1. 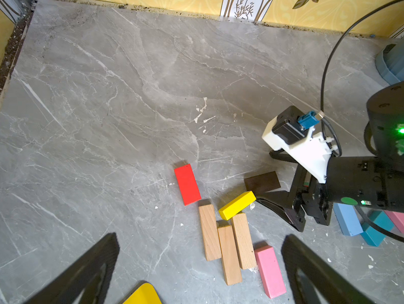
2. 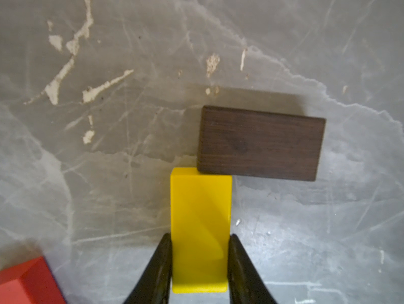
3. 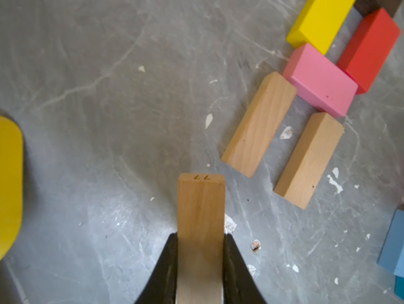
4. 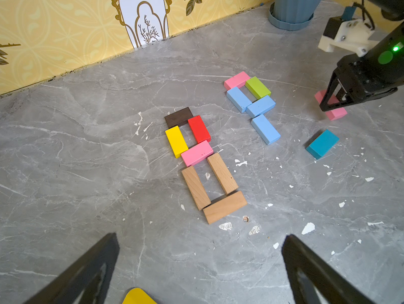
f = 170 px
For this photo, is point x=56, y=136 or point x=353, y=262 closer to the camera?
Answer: Point x=353, y=262
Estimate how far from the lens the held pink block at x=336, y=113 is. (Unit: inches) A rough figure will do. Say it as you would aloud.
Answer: Fourteen inches
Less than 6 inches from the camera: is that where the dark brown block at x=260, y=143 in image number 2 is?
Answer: Yes
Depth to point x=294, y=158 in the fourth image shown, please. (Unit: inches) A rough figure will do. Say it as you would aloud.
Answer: Fourteen inches
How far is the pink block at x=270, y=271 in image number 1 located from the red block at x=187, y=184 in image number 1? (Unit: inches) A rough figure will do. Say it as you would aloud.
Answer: Seven inches
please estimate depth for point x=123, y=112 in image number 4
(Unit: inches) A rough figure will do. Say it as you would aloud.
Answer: Sixteen inches
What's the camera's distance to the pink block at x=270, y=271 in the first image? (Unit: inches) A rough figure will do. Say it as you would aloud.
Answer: Eleven inches
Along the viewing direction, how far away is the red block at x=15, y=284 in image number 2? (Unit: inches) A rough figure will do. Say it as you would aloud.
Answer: Three inches
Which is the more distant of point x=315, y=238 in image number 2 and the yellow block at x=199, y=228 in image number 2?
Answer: Point x=315, y=238 in image number 2
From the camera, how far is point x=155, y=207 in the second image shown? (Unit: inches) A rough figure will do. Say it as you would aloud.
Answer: Four inches
